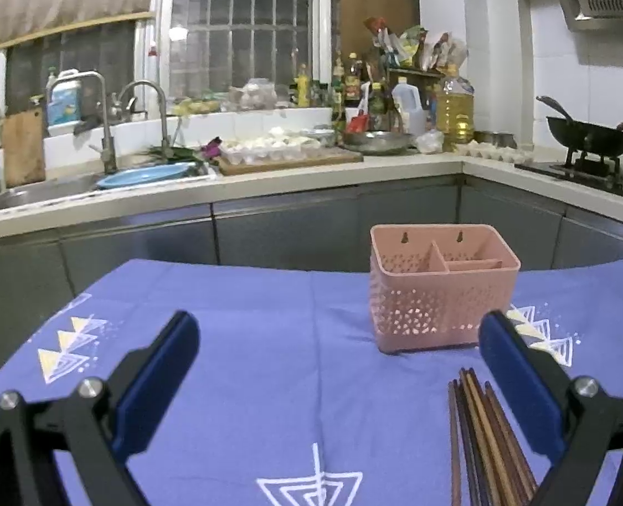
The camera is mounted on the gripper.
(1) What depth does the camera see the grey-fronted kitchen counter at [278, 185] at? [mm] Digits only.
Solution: 766
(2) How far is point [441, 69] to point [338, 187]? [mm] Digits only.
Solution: 781
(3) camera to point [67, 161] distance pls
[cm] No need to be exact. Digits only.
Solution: 95
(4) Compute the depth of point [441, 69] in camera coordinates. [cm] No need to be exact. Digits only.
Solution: 114
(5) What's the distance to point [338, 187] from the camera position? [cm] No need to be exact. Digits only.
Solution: 84
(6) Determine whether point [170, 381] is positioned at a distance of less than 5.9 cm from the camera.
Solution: No
